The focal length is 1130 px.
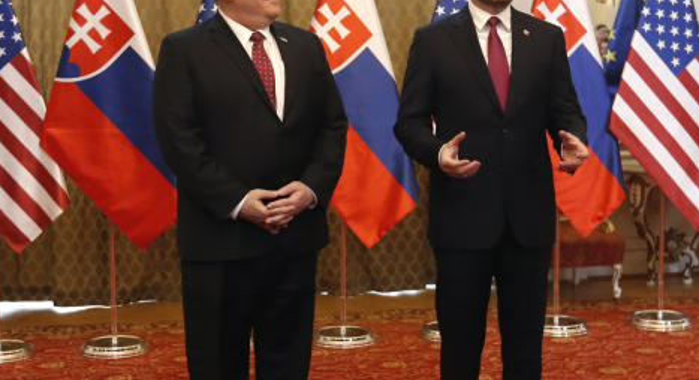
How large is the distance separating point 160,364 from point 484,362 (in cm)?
155

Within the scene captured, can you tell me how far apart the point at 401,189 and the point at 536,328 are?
8.54 ft

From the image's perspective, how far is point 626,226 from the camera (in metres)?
8.25

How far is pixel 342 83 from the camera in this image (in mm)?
5899

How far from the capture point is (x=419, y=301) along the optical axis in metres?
7.35

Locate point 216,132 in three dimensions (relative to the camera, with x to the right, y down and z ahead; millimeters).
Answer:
(-395, -171, 3341)

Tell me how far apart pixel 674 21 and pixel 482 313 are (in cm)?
316

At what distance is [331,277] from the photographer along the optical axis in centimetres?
752

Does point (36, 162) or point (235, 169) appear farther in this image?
point (36, 162)

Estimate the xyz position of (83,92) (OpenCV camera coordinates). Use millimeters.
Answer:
(-1315, -485, 5506)

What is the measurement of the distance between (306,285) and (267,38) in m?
0.77

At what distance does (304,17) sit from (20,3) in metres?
1.82

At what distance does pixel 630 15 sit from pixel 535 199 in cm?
437

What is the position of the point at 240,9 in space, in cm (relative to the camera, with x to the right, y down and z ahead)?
(-33, -54, 338)

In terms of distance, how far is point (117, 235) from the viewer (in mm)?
7146

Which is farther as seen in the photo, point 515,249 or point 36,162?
point 36,162

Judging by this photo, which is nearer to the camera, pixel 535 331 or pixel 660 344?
pixel 535 331

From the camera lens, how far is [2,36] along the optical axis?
5538 mm

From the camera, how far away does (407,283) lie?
7.74 meters

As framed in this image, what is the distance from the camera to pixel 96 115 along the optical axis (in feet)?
18.1

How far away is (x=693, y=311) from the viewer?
6897mm
